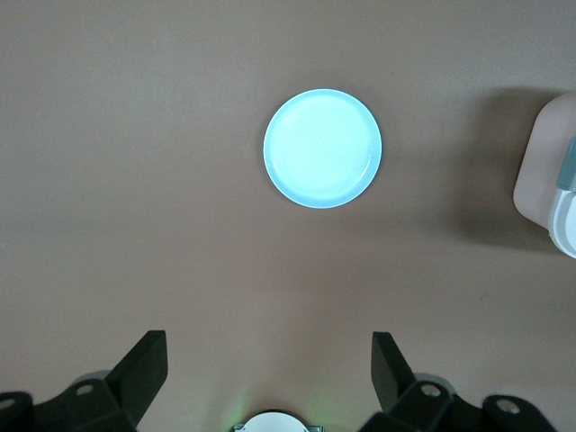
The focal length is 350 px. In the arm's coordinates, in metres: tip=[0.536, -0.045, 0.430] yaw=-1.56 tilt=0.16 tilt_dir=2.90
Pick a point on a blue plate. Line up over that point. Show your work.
Blue plate: pixel (322, 139)
Spot straight below the gripper: (294, 196)
Gap right in the picture: about 0.047 m
Gap up in the picture: about 0.089 m
Picture right, in the arm's axes = (cos(yaw), sin(yaw)) = (cos(-1.56), sin(-1.56)) = (0.011, -1.000)
Picture up, in the arm's axes = (-sin(yaw), cos(yaw)) = (1.000, 0.011)
Move = gap right * picture right + gap up * picture up = 0.047 * (0.011, -1.000) + 0.089 * (1.000, 0.011) = (0.090, -0.046) m
Target = tip + move = (0.536, -0.045) + (0.090, -0.046) = (0.626, -0.091) m
Distance to move = sqrt(0.090^2 + (-0.046)^2) = 0.101 m
Already lined up (within 0.02 m)? 0.101 >= 0.02, so no
